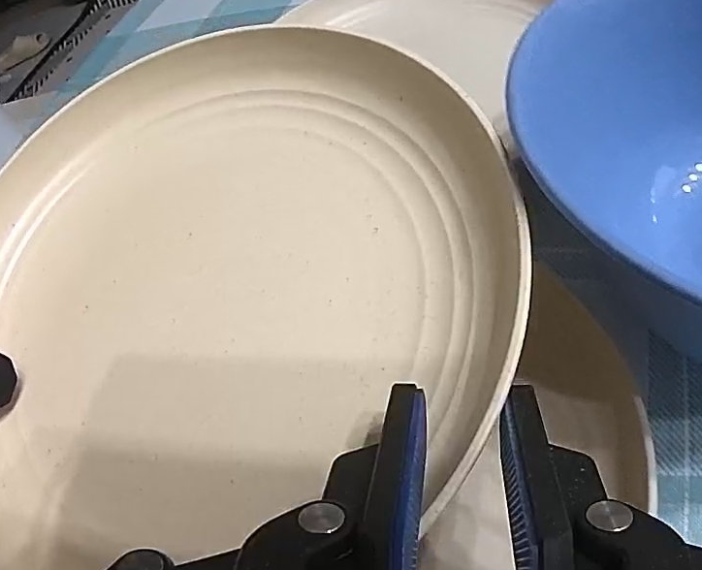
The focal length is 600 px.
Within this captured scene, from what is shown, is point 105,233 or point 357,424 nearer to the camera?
point 357,424

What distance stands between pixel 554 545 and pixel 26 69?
7.481 feet

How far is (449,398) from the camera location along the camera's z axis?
0.454 feet

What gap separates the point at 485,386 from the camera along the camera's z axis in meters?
0.131

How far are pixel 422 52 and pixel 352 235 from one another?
0.638ft

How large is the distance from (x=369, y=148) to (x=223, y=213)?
0.179 ft

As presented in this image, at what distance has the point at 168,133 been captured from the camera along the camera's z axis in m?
0.225

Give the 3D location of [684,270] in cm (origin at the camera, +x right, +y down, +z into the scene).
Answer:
(12.4, -0.4, 19.7)

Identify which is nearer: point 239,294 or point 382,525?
point 382,525

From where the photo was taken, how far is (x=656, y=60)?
0.687ft

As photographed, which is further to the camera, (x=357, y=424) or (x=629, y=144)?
(x=629, y=144)

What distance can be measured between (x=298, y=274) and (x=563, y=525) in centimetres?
12.1

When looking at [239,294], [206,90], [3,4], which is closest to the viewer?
[239,294]

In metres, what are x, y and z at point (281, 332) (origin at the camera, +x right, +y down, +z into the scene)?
(-0.020, 0.014, 0.172)

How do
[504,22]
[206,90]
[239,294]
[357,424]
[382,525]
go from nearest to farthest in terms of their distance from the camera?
[382,525]
[357,424]
[239,294]
[206,90]
[504,22]

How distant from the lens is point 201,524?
0.146 metres

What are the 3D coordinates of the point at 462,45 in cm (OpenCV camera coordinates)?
(6.2, -14.2, 32.5)

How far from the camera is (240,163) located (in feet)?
0.682

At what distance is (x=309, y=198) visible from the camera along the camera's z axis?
191mm

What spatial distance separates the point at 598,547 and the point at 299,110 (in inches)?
7.10

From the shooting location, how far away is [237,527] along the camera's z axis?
0.468ft

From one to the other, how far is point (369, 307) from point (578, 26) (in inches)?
5.03

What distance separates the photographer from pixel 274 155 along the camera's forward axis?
0.671 feet
